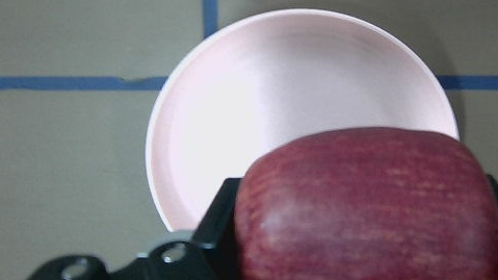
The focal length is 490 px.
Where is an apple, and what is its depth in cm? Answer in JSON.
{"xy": [367, 227], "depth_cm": 10.5}
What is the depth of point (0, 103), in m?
0.33
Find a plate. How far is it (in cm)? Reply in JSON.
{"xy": [282, 76], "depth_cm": 31.4}
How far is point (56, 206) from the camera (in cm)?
34.7
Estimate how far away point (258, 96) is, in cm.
31.8
